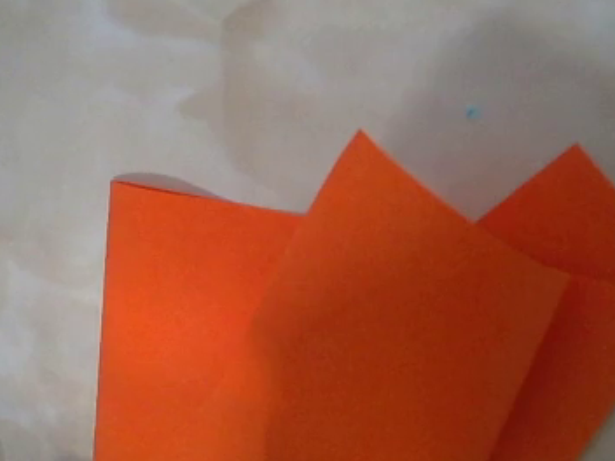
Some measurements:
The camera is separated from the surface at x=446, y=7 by 8 centimeters.
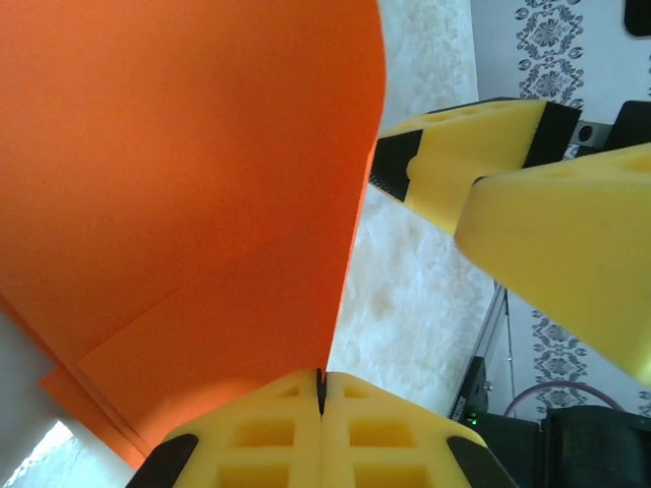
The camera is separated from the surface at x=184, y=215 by 12 centimeters.
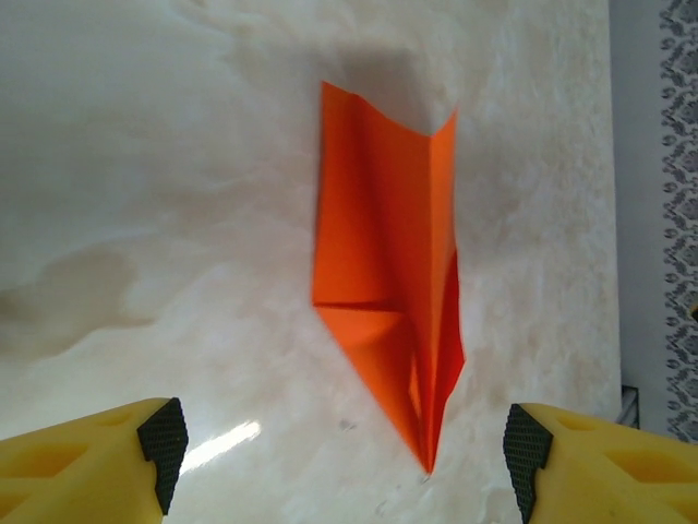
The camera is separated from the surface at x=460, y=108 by 27 centimeters.
